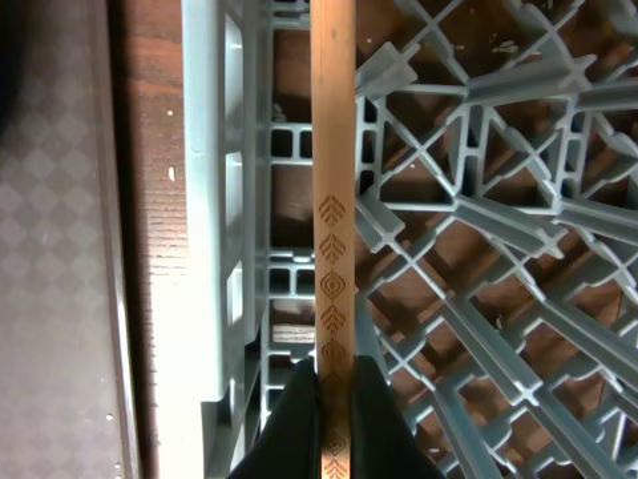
camera depth of point [588, 176]: 210 mm
camera depth of point [142, 222]: 223 mm
camera depth of point [124, 174]: 218 mm
camera depth of point [142, 288]: 232 mm
